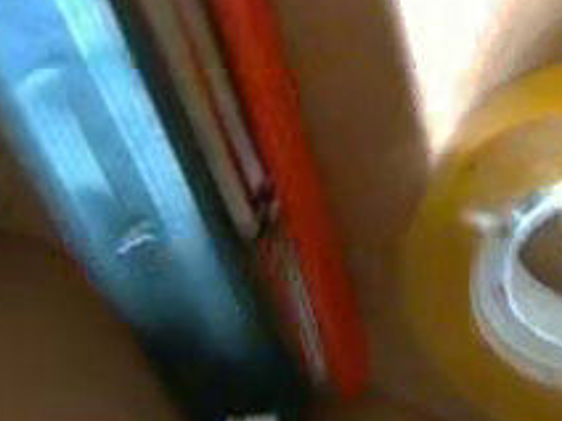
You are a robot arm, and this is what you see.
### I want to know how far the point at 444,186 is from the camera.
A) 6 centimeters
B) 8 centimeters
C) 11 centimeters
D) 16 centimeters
C) 11 centimeters

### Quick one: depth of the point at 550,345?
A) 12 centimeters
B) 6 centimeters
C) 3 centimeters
A) 12 centimeters

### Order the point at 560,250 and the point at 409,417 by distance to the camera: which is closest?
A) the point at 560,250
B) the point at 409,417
A) the point at 560,250

